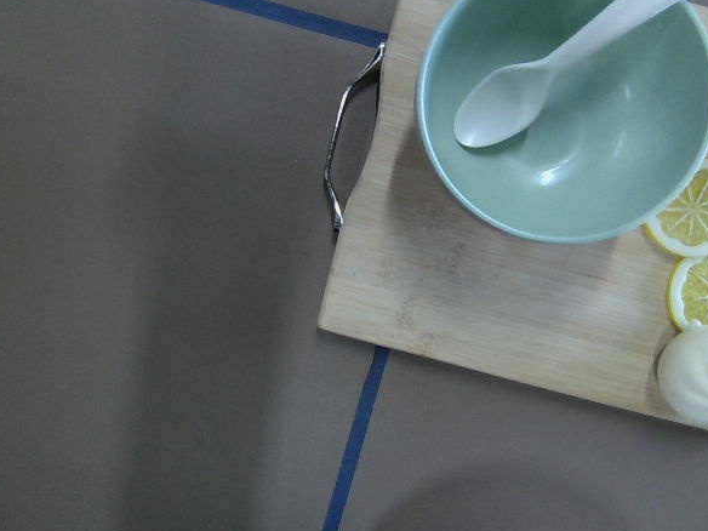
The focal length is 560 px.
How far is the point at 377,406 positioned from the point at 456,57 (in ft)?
0.684

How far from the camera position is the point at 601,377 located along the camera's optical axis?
339mm

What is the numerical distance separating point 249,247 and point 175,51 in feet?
0.420

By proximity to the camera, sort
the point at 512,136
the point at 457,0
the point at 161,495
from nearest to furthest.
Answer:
the point at 457,0 < the point at 512,136 < the point at 161,495

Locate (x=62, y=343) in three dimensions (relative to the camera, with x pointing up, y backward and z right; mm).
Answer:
(-49, -354, -184)

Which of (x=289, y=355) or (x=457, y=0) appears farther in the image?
(x=289, y=355)

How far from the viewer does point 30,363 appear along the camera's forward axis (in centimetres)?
35.5

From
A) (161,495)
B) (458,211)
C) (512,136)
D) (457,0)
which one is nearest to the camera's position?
(457,0)

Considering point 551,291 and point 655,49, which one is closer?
point 655,49

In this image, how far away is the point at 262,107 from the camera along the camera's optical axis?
0.343m

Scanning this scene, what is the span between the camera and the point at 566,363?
33.9 centimetres

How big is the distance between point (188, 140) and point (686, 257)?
0.310 meters

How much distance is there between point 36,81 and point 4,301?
139 millimetres

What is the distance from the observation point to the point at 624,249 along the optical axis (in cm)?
33.4

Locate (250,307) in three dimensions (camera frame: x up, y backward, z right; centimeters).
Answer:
(-2.6, -35.0, -6.5)

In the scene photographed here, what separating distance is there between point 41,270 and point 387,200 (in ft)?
0.722

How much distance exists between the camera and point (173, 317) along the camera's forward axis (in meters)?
0.351

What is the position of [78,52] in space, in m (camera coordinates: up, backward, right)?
(0.131, -0.345, -0.169)

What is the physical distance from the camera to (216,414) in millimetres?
354

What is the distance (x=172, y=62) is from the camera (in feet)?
1.127

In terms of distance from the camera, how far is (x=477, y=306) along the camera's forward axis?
0.337m

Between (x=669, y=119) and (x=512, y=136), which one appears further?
(x=512, y=136)

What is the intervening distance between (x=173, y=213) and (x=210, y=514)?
192 millimetres
